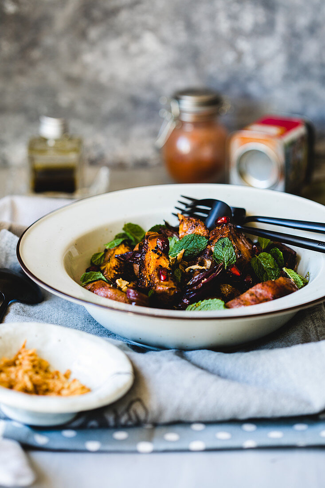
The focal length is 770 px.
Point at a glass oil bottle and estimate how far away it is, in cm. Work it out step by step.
Position in the image: (54, 158)
Endpoints: (52, 117), (56, 193)
Apparent span = sqrt((56 - 52)^2 + (193 - 117)^2) = 76 px
Physical span ≈ 9.8 cm
Distance = focal length * physical span / apparent span = 770 * 9.8 / 76 = 99.3 cm
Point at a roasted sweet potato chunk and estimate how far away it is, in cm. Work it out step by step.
Position in the image: (264, 293)
Endpoints: (225, 305), (294, 283)
Apparent span = sqrt((294 - 225)^2 + (305 - 283)^2) = 72 px
Physical span ≈ 6.2 cm
Distance = focal length * physical span / apparent span = 770 * 6.2 / 72 = 66.3 cm
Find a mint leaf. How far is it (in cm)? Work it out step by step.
Position in the image: (207, 305)
Endpoints: (186, 307), (224, 303)
Apparent span = sqrt((224 - 186)^2 + (307 - 303)^2) = 38 px
Physical span ≈ 3.3 cm
Distance = focal length * physical span / apparent span = 770 * 3.3 / 38 = 66.9 cm
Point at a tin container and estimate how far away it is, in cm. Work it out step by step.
Position in the image: (272, 154)
Endpoints: (229, 164), (312, 144)
Apparent span = sqrt((312 - 229)^2 + (164 - 144)^2) = 85 px
Physical span ≈ 10.9 cm
Distance = focal length * physical span / apparent span = 770 * 10.9 / 85 = 98.7 cm
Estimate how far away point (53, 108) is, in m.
1.135
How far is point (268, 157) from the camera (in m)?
0.980
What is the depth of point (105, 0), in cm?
106.7
